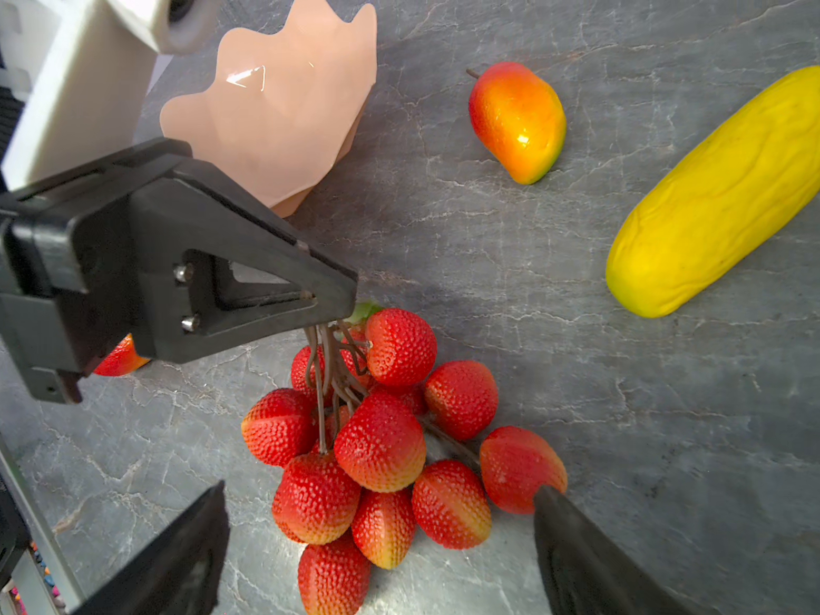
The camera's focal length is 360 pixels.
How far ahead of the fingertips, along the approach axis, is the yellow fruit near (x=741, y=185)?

0.093 m

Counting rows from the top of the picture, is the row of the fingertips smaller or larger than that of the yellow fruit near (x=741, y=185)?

larger

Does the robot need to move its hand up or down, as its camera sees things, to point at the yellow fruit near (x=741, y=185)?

up

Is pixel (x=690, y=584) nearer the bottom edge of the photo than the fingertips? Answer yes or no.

yes

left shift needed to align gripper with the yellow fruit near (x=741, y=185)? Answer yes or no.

no

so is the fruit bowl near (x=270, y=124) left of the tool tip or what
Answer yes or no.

yes

